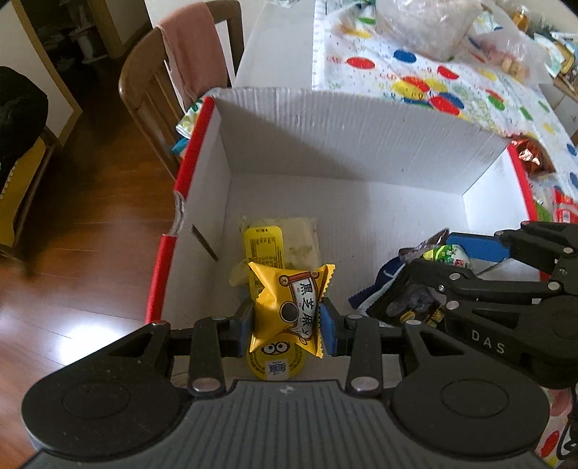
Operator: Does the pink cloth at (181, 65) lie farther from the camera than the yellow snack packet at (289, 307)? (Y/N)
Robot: Y
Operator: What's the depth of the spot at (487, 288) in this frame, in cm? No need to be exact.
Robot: 10
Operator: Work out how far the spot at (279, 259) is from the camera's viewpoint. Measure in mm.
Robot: 183
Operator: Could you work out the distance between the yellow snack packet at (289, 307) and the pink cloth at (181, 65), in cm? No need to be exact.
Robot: 62
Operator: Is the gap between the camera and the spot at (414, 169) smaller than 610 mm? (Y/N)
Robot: Y
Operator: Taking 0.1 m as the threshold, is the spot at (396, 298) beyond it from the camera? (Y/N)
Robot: Y
